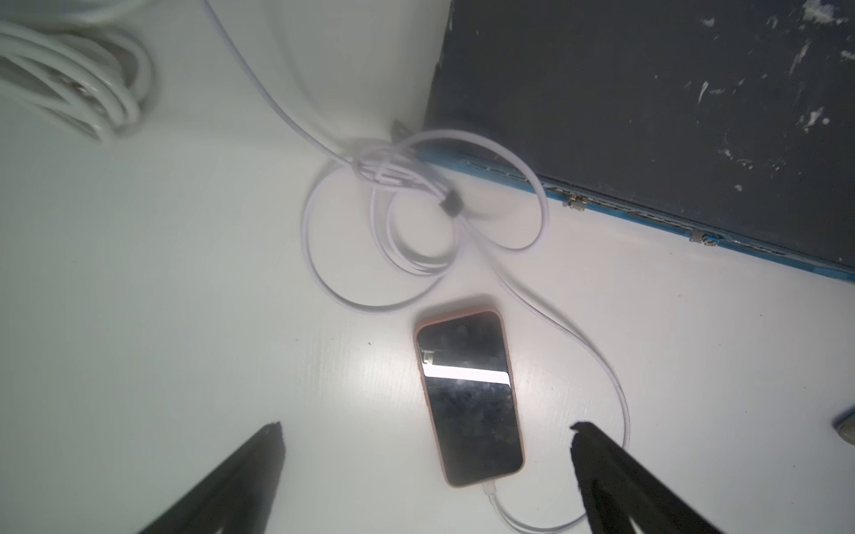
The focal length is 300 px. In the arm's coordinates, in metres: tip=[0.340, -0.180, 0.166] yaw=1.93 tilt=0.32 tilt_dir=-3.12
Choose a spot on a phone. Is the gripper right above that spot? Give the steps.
Phone: pixel (461, 347)
Going straight down, the gripper lands at: (406, 299)
Offset right in the picture ≈ 0.044 m
Offset up in the picture ≈ -0.036 m
Picture right, in the arm's axes = (cos(yaw), sin(yaw)) = (cos(1.93), sin(1.93)) = (-0.352, 0.936)
Picture up, in the arm's axes = (-sin(yaw), cos(yaw)) = (-0.936, -0.352)
Move = offset right × picture right + offset up × picture up = 0.044 × (-0.352, 0.936) + (-0.036) × (-0.936, -0.352) = (0.018, 0.054) m
Target = tip + move = (0.340, -0.180) + (0.018, 0.054) = (0.358, -0.126) m
Distance to move = √(0.018² + 0.054²) = 0.057 m
Lined up (within 0.02 m)? 0.057 ≥ 0.02, so no
